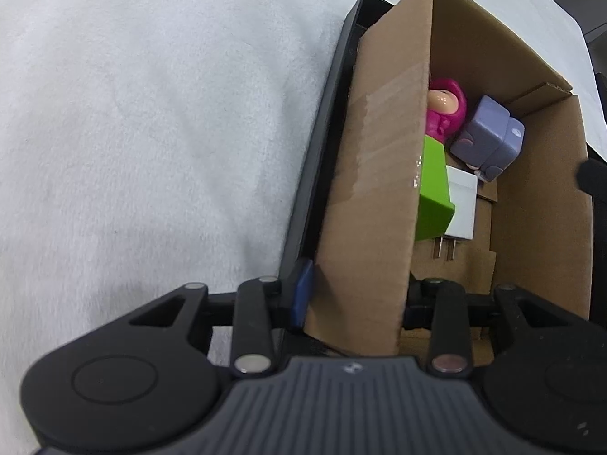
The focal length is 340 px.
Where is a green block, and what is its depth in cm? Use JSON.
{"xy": [433, 191], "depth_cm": 16.2}
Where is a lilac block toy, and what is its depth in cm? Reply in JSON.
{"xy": [489, 137], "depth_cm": 21.7}
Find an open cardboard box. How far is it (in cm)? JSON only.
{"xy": [384, 172], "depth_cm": 12.8}
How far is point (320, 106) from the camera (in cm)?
21.3
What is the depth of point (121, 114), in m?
0.156
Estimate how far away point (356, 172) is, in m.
0.147
